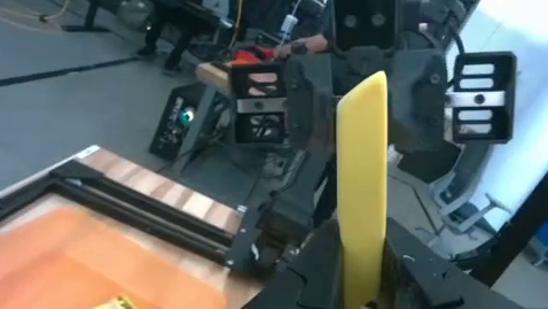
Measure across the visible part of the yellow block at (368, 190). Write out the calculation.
Physical span ≈ 1.2 cm
Opposite edges: (338, 190), (385, 190)
Span in the image = 385 - 338 = 47 px
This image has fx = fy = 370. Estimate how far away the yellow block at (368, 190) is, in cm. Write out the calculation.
Distance = focal length * physical span / span in the image = 370 * 1.2 / 47 = 9.4 cm
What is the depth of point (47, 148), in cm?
206.0
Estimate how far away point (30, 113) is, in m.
2.27
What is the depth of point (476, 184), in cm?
292.4
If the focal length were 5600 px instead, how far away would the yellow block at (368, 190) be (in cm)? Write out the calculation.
Distance = focal length * physical span / span in the image = 5600 * 1.2 / 47 = 143.0 cm
